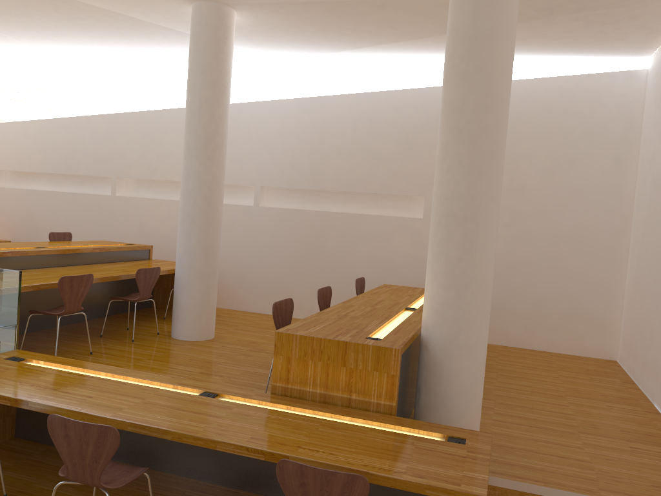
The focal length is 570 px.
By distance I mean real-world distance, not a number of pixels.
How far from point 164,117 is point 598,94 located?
17.7 feet

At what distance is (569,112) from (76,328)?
568 cm

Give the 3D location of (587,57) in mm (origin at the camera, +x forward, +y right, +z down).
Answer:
(6143, 2760, -2047)

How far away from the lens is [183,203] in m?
5.58

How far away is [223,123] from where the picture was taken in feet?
18.4

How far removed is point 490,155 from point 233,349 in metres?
3.08

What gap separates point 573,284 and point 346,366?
398 cm

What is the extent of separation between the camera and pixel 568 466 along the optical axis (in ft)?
10.7

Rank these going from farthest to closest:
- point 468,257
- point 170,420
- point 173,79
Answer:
point 173,79 > point 468,257 > point 170,420

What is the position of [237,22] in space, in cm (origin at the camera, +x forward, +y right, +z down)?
(597, -97, -235)

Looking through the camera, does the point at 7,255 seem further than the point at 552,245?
No

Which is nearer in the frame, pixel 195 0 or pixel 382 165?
pixel 195 0

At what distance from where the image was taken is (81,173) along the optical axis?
8200mm

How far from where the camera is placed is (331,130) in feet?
23.2

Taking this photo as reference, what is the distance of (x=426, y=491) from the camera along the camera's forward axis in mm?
2390

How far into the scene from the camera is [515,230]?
648 centimetres

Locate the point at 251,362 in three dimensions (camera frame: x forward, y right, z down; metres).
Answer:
(4.97, -0.69, 1.00)

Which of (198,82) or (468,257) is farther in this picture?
(198,82)

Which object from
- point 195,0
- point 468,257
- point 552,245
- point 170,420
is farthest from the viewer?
point 552,245

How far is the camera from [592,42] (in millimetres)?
5605

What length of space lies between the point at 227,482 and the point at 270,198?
181 inches

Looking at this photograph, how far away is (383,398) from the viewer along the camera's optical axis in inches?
127

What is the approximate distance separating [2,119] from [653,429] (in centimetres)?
927
